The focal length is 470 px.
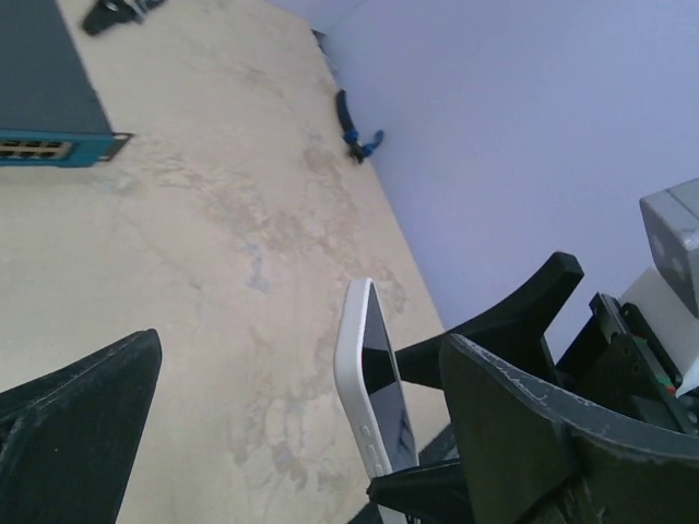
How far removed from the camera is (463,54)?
0.757 metres

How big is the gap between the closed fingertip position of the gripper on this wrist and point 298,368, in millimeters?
338

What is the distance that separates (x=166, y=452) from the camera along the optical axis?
0.336m

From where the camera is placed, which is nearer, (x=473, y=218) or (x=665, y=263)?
(x=665, y=263)

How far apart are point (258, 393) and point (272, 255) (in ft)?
0.509

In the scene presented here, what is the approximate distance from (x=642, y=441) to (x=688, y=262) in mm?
130

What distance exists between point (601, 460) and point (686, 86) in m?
0.713

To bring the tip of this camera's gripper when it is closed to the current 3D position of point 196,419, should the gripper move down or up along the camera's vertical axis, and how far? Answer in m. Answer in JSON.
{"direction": "down", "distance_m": 0.100}

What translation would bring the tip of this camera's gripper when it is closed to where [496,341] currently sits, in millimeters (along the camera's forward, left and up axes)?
(115, -97, -18)

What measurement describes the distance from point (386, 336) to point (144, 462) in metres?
0.206

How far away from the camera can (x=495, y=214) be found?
0.751 meters

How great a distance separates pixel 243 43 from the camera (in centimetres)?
64.1

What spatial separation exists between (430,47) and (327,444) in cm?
64.7

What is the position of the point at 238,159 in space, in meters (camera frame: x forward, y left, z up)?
(0.533, 0.128, 0.117)

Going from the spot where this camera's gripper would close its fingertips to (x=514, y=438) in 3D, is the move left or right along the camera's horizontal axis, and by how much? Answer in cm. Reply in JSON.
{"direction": "right", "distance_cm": 4.9}

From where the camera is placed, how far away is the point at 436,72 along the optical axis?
0.784 m

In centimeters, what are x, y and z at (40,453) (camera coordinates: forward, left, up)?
(8.1, 5.6, -3.5)

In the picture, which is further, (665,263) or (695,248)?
(665,263)

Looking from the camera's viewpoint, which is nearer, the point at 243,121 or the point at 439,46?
the point at 243,121

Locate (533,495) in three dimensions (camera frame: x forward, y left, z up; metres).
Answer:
(0.085, -0.033, -0.042)

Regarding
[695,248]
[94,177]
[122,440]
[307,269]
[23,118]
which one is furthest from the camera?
[307,269]

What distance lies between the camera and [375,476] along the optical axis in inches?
8.61

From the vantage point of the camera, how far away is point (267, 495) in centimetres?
38.6

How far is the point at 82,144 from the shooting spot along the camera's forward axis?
13.55 inches

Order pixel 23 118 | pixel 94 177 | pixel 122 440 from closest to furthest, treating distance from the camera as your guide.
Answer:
pixel 122 440 → pixel 23 118 → pixel 94 177

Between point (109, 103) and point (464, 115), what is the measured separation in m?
0.539

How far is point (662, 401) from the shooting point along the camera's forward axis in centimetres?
17.6
